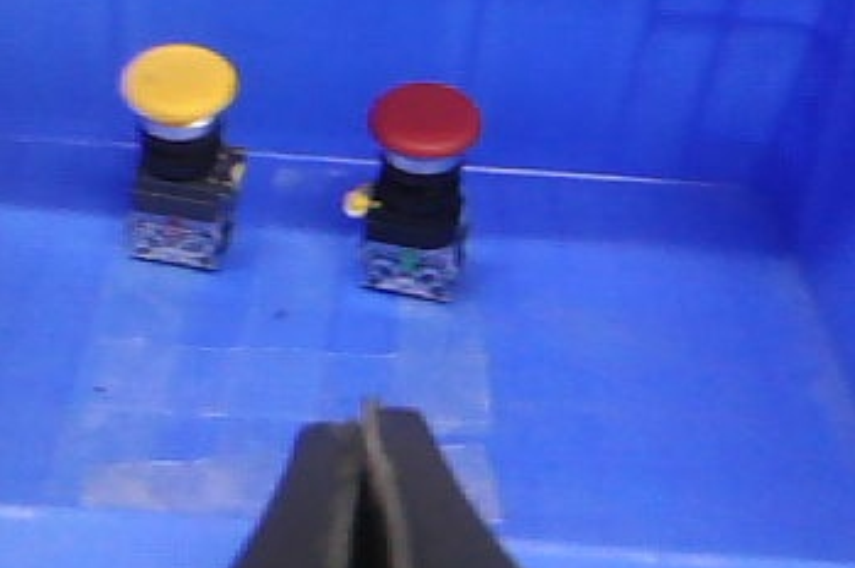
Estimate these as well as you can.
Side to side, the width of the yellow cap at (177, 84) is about 38 mm.
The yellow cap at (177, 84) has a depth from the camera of 405 mm.
